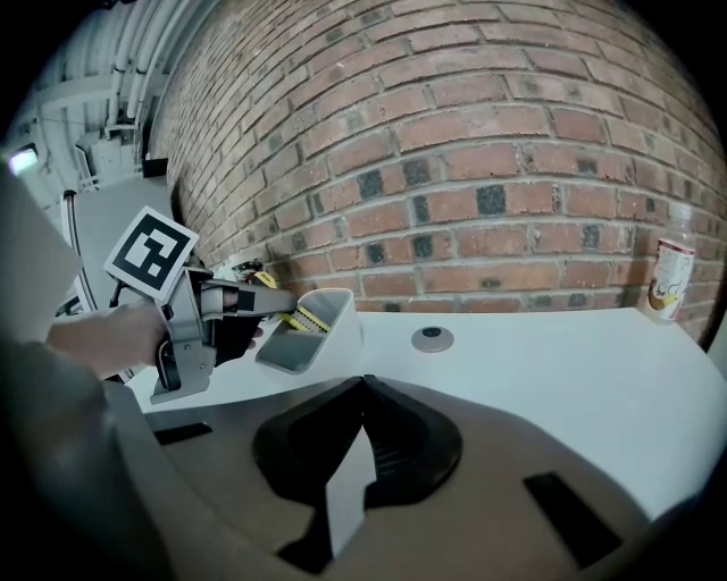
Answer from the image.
[request] How far does the point at <292, 320> lie from the point of view of this shot?
[reply] 20.9 cm.
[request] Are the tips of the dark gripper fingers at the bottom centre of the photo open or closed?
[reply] Closed, or nearly so
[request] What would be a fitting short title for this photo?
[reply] Gripper workspace beside a brick wall
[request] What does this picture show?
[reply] A fisheye view shows a white table against a red brick wall, with a hand-held gripper bearing a black-and-white marker reaching to an open container on the left, and a labelled clear bottle on the right.
